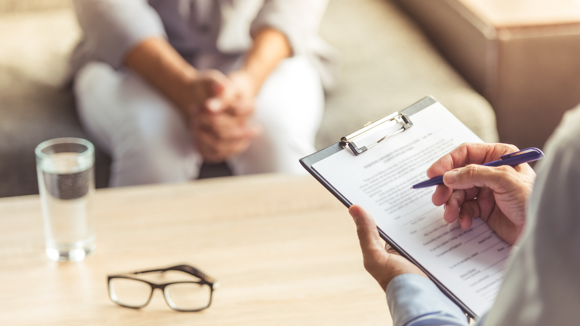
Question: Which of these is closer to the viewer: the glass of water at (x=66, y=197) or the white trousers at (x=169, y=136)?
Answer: The glass of water.

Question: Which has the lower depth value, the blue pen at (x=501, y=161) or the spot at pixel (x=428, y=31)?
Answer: The blue pen at (x=501, y=161).

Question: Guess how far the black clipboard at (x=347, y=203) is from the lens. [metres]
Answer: About 0.80 metres.

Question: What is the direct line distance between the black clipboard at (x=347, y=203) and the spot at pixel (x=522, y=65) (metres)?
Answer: About 1.04 metres.

